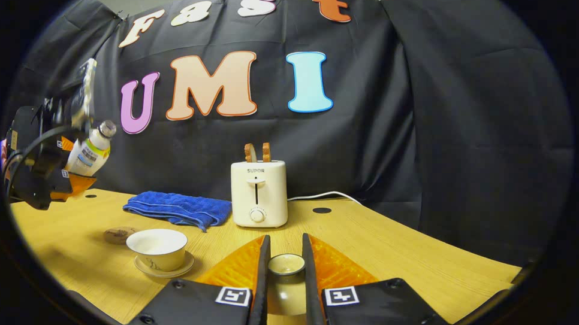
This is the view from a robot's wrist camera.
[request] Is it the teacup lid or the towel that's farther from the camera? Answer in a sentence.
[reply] Seen from the camera, of the teacup lid and the towel the further one is the towel.
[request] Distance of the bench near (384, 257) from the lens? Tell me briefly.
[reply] The bench appears at a camera distance of 9.5 inches.
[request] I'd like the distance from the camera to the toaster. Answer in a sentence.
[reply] Seen from the camera, the toaster lies at a depth of 16.4 inches.
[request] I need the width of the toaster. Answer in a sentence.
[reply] The real-world width of the toaster is close to 5.0 inches.
